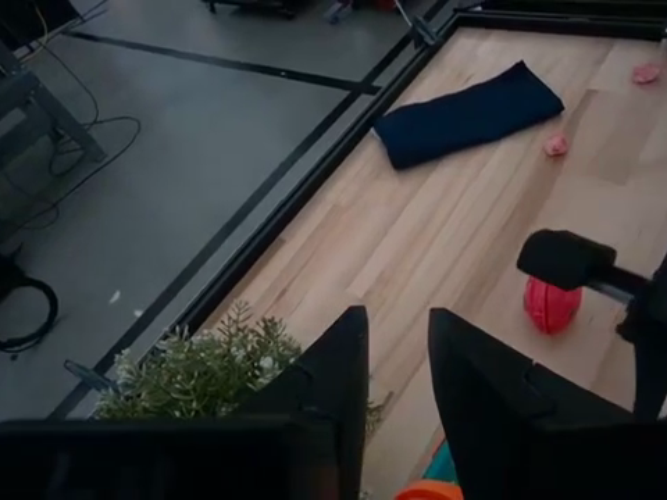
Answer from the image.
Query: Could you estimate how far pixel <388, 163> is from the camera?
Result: About 60.6cm.
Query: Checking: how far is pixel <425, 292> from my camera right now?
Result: About 47.0cm.
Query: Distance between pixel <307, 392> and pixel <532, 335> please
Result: About 39.5cm.
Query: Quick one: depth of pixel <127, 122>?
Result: About 284.7cm.
